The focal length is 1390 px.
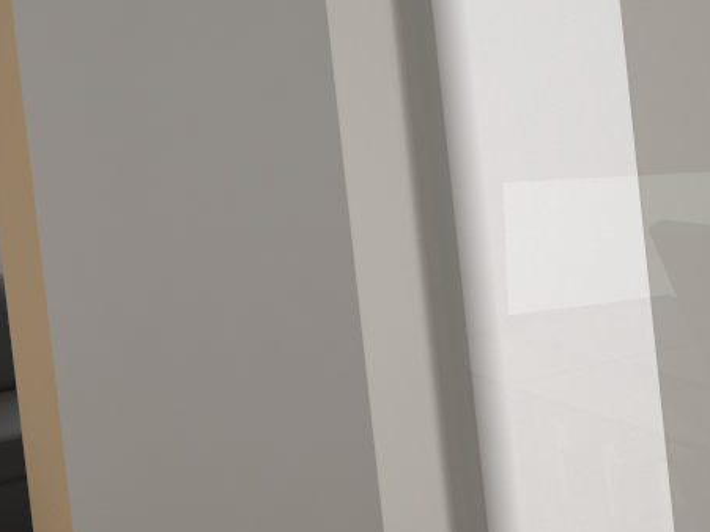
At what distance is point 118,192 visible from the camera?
2.01 m

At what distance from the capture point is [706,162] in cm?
92

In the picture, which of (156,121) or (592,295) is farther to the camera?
(156,121)

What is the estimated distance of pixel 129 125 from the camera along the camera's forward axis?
6.58 ft

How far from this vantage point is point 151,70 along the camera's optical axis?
2.01m

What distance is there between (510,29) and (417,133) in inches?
6.6

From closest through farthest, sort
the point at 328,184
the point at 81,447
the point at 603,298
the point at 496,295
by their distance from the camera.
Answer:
the point at 603,298
the point at 496,295
the point at 81,447
the point at 328,184

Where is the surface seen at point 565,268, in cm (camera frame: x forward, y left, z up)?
(108, -16, 0)

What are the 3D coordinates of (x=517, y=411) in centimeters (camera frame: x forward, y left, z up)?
(117, -13, -12)

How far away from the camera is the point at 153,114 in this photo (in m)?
2.02

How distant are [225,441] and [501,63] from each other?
116 cm

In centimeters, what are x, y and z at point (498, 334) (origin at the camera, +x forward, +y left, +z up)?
(118, -12, -5)

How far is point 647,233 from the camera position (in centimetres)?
99

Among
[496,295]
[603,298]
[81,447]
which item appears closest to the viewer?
[603,298]

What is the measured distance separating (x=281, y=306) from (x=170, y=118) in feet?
1.11

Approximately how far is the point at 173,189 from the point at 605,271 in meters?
1.11

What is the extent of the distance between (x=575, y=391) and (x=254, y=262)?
3.55 ft

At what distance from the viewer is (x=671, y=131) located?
944 millimetres

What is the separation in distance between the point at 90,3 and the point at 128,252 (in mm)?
369

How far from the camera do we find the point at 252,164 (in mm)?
2106

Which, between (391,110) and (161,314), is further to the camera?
(161,314)

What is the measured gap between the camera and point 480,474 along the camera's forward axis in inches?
48.9

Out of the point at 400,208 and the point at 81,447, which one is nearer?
the point at 400,208
